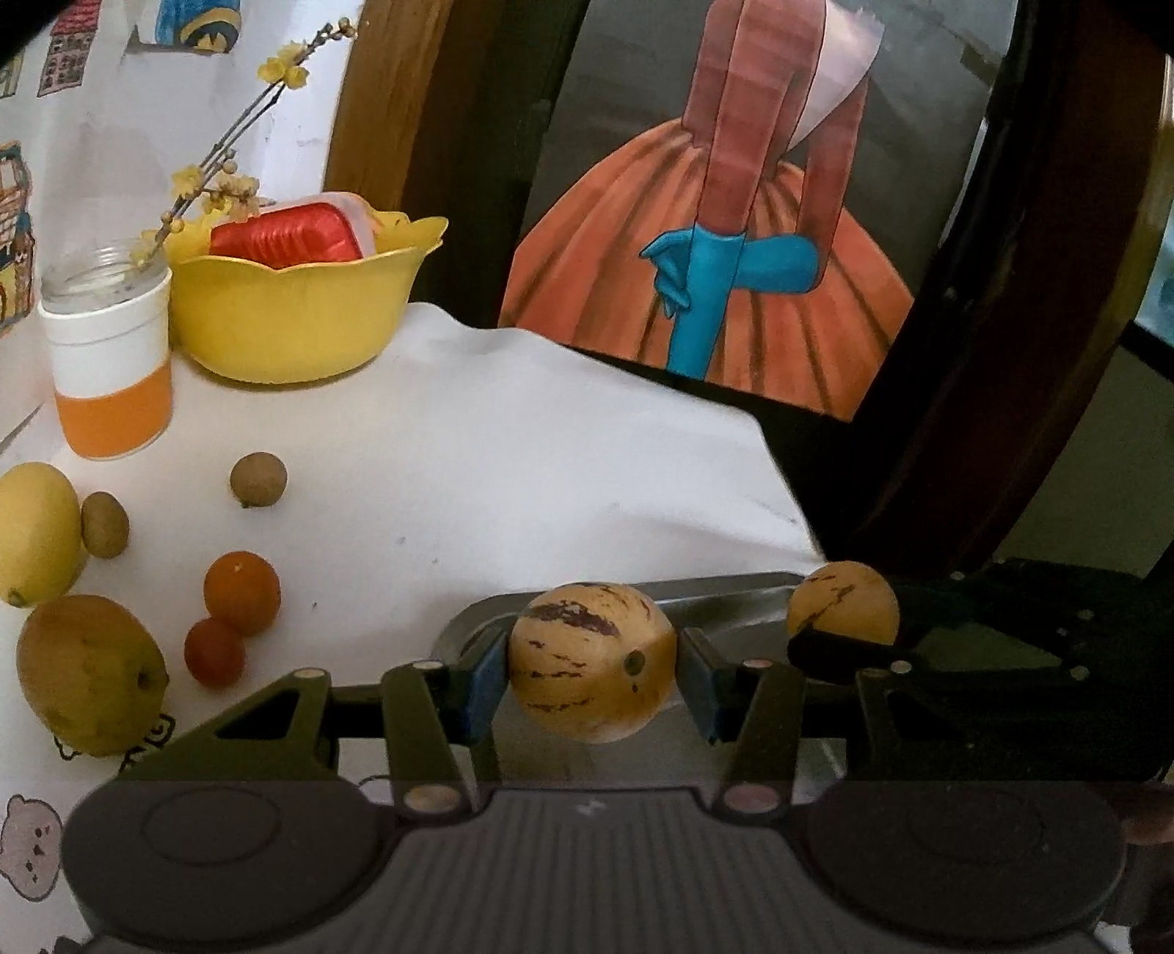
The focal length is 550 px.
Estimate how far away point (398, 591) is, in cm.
22.2
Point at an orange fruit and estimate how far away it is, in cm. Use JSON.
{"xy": [242, 588], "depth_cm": 17.1}
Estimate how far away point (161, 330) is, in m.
0.213
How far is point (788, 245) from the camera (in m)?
0.654
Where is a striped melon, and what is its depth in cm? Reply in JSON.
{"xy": [593, 650], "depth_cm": 13.4}
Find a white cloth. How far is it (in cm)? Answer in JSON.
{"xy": [475, 465], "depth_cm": 30.9}
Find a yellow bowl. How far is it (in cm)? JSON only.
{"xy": [250, 323], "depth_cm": 25.3}
